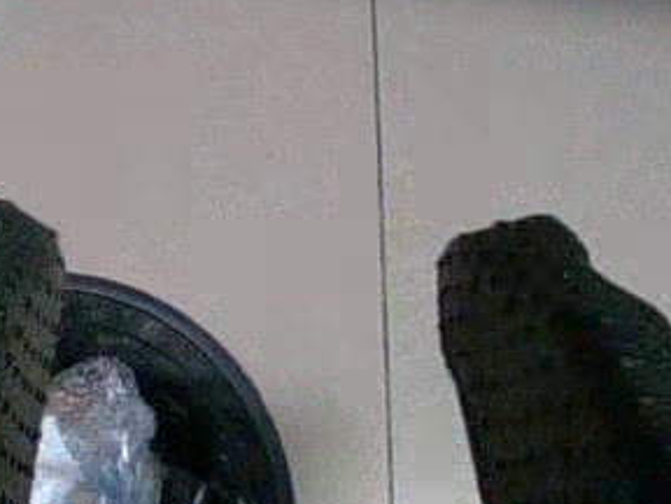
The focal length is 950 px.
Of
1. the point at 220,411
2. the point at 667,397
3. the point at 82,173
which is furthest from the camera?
the point at 82,173

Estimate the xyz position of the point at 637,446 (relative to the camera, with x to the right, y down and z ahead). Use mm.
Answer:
(21, 14, 72)

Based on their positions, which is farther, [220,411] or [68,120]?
[68,120]

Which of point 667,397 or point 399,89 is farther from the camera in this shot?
point 399,89

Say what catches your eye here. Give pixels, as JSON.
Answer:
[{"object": "clear plastic bottle", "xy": [87, 472]}]

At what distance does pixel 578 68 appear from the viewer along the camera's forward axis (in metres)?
0.89

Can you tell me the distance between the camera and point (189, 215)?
2.508 ft

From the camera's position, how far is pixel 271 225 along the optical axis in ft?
2.55

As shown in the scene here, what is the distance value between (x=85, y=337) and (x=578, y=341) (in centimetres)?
49.5

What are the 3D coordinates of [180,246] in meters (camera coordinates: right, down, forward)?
(-0.126, -0.005, 0.754)

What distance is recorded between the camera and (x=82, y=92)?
2.552 feet

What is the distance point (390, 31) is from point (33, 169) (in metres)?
0.35

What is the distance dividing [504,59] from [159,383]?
480 mm

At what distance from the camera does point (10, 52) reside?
0.77 m

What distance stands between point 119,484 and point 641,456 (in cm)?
51.9

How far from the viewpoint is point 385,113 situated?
835 mm

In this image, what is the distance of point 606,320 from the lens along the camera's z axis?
8.2 cm

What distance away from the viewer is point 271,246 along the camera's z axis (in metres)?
0.77
